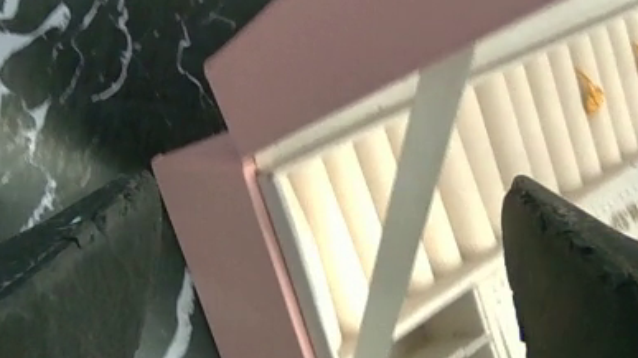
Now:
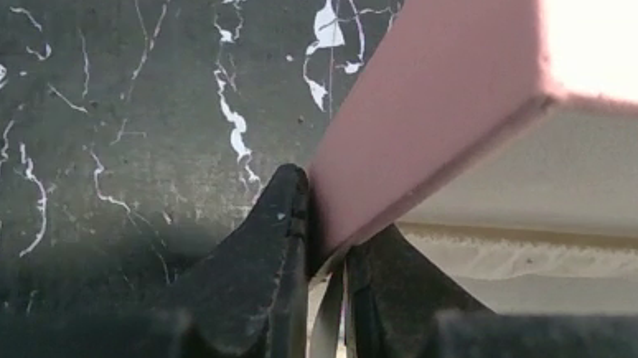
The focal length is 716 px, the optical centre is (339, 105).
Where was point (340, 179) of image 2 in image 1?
moved
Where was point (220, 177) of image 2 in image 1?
hidden
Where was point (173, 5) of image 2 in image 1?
out of view
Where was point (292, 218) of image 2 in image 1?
on the gripper
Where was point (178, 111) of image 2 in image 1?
hidden
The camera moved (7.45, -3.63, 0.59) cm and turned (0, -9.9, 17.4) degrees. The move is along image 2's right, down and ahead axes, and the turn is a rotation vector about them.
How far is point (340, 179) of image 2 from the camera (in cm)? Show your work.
Same point in image 1: it moved, so can't triangulate
Estimated depth ≈ 11.0 cm
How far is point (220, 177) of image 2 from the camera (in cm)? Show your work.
Same point in image 1: hidden, so can't triangulate
Estimated depth ≈ 28.4 cm
